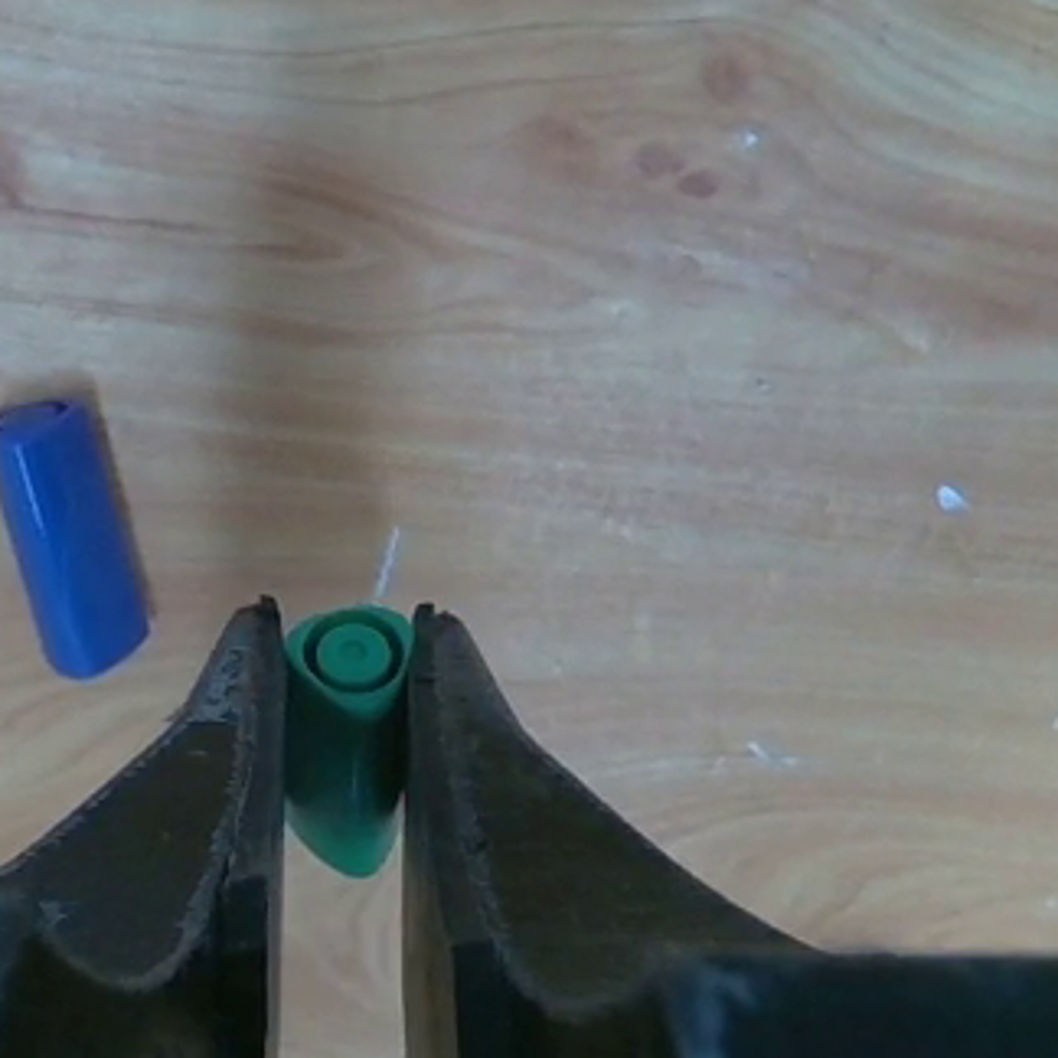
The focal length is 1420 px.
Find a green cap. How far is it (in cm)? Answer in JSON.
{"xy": [347, 648], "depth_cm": 13.0}
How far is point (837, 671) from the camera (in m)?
0.178
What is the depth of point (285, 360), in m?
0.160
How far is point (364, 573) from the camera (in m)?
0.170
